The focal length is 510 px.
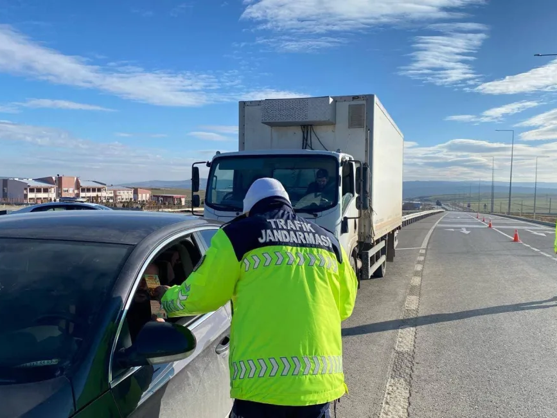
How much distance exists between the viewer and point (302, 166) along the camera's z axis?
24.9ft

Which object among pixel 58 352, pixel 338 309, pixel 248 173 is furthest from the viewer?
pixel 248 173

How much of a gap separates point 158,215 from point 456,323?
5.39 meters

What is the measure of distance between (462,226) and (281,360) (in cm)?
3296

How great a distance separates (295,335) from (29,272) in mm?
1389

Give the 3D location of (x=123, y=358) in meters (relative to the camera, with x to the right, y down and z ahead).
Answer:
(-0.64, 0.62, 2.12)

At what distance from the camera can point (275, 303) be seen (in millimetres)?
2256

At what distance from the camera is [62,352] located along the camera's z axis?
212 centimetres

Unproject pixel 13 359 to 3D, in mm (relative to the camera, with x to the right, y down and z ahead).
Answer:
(-1081, 615, 2089)

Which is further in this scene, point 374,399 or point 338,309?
point 374,399

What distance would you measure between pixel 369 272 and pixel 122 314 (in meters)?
7.58

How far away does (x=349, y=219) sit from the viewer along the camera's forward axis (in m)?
7.72

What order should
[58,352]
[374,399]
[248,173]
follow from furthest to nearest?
[248,173]
[374,399]
[58,352]

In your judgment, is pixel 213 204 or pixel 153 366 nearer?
pixel 153 366

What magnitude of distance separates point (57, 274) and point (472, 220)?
152 feet

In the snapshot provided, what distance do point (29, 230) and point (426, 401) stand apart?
3.57 m

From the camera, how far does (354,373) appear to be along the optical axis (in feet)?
17.2

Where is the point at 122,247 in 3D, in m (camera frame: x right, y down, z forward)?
(-0.80, 0.20, 2.62)

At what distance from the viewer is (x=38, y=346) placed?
218cm

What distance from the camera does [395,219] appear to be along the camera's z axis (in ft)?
43.7

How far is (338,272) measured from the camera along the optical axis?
2.54 meters

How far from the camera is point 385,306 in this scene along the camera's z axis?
845 cm
